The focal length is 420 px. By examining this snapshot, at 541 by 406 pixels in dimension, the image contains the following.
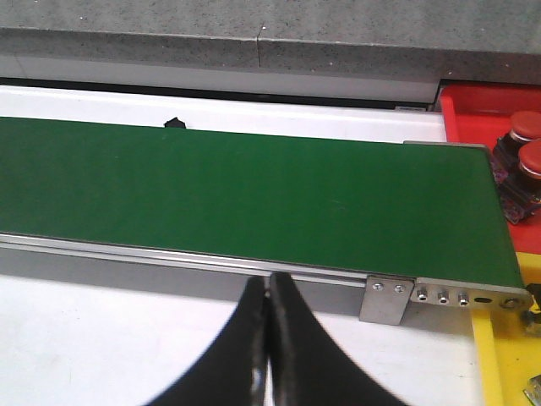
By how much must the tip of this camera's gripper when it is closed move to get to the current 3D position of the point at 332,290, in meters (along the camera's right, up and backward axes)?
(0.055, -0.056, -0.258)

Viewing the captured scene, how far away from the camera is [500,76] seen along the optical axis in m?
0.48

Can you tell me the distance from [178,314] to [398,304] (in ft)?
0.61

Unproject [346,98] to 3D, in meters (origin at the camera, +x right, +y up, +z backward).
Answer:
(0.105, 0.127, -0.558)

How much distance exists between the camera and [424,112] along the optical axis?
54.3cm

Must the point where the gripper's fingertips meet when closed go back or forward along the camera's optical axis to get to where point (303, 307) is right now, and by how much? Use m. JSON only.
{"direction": "back", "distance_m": 0.024}

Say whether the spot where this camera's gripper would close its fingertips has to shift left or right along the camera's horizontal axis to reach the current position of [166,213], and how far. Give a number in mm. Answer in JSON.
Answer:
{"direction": "left", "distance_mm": 89}

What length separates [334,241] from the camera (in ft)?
1.07

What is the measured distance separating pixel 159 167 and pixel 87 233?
0.290 ft

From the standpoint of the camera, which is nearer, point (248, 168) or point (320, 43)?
point (248, 168)

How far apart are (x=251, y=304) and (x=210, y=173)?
0.976ft

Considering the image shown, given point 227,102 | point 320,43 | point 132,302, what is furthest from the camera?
point 227,102

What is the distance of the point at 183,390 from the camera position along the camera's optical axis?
0.06 meters

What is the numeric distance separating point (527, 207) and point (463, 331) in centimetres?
14.0

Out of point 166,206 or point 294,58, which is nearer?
point 166,206

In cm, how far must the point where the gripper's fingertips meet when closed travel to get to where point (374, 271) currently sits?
20.7

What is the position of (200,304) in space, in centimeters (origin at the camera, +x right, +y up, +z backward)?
(-6.0, -9.9, -37.4)

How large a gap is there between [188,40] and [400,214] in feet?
1.11

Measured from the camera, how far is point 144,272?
1.307 feet

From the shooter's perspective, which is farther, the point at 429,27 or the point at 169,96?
the point at 169,96

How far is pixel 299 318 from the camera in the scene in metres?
0.09

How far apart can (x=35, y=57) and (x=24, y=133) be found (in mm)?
208

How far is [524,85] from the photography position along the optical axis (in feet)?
1.62

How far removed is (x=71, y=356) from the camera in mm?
347

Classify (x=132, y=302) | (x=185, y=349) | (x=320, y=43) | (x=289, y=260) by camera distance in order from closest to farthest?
1. (x=289, y=260)
2. (x=185, y=349)
3. (x=132, y=302)
4. (x=320, y=43)

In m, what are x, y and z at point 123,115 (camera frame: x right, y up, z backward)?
(-0.197, 0.107, -0.573)

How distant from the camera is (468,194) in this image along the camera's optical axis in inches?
13.95
